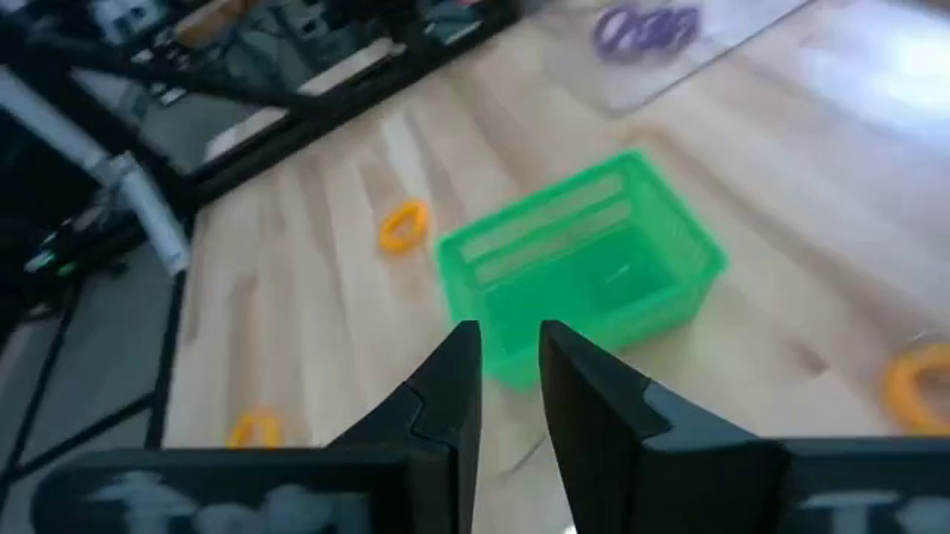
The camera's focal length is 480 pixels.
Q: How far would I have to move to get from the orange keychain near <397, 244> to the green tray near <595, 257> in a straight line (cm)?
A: 18.0 centimetres
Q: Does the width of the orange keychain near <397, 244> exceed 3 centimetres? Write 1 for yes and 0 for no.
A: 1
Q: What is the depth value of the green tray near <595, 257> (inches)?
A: 13.6 inches
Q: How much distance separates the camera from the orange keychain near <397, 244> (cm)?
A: 43.4 centimetres
